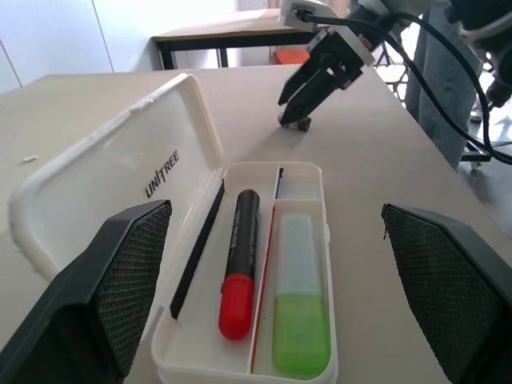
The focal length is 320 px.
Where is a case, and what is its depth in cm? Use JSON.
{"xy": [158, 151], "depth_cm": 19.2}
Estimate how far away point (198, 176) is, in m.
0.243
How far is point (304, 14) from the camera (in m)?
0.293
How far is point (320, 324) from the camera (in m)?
0.151
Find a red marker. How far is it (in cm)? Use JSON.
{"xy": [235, 315], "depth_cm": 15.5}
